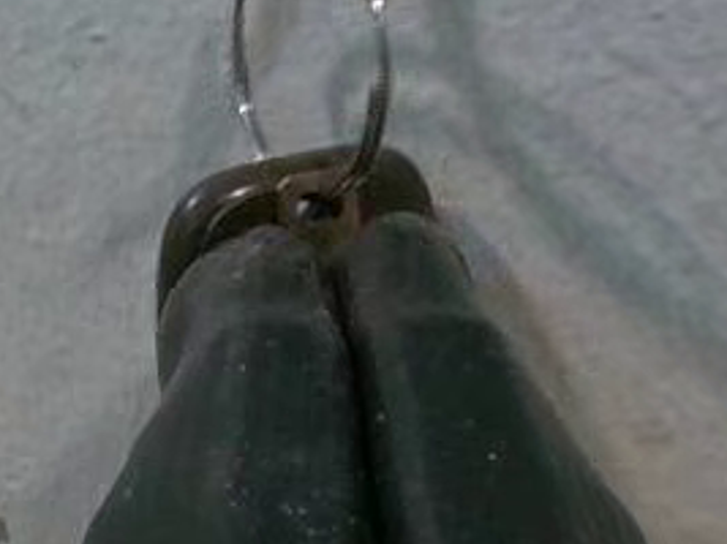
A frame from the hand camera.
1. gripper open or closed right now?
Closed, fingertips nearly together
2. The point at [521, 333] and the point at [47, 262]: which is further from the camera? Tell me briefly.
Probably the point at [47, 262].
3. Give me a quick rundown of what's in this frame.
Two dark, rubbery-looking gripper fingers reach up from the bottom edge, with their tips at a dark rounded object that has a small hole near its top. A thin shiny metal loop runs from that object up out of frame. The background is a pale, greyish, slightly textured surface with some faint greenish streaks.
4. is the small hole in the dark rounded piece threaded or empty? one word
Threaded
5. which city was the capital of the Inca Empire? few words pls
Cusco, in modern Peru
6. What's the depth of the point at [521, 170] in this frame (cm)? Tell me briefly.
The depth is 12.2 centimeters.
